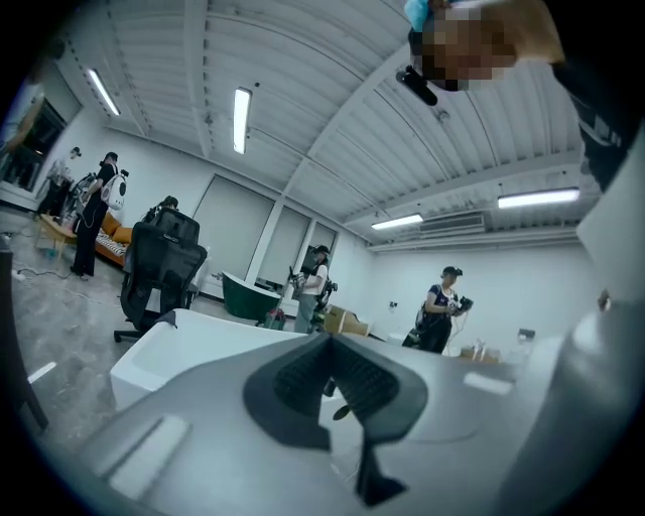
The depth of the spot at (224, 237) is 285.8 cm.
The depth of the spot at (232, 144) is 214.4 cm.
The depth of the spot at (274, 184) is 308.1 cm.
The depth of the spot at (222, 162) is 249.4 cm.
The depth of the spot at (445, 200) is 208.2 cm.
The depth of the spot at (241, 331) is 86.3 cm.
